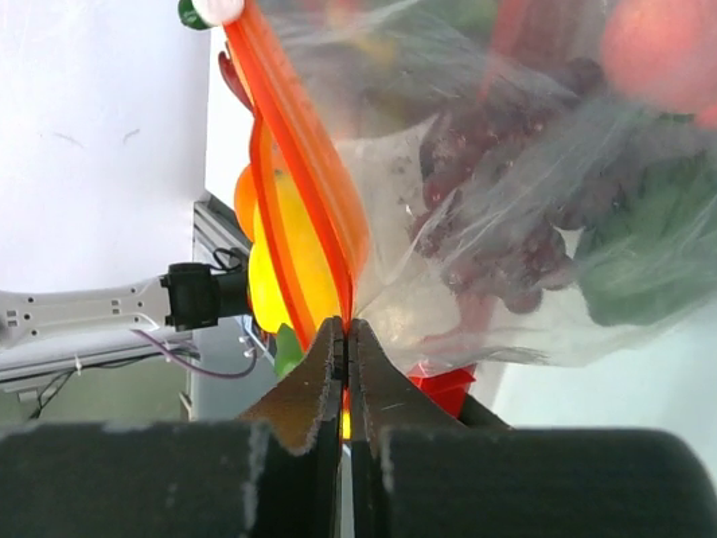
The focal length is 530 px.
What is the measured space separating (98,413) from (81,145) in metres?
0.564

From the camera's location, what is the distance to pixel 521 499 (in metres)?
0.033

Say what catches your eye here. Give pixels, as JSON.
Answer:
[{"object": "orange-red zipper", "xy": [300, 170]}]

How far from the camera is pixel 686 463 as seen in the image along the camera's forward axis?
34 mm

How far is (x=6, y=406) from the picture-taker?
0.964m

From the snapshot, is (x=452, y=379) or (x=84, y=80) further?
(x=84, y=80)

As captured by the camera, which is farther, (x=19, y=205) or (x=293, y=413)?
(x=19, y=205)

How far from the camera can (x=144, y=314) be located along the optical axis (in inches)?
24.78

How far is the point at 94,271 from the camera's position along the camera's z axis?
3.127ft

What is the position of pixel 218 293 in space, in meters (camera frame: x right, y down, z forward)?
(-0.187, 0.032, 0.707)

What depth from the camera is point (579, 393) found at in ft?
1.145

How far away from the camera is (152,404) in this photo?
1.165 m

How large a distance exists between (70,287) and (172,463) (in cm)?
103.9

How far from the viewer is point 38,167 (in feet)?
2.753

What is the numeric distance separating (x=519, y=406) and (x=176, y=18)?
811mm

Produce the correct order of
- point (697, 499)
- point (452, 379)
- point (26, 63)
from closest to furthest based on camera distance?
1. point (697, 499)
2. point (452, 379)
3. point (26, 63)

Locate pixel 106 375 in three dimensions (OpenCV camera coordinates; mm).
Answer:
(-513, 217, 1071)

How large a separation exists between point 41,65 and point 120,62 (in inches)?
4.49
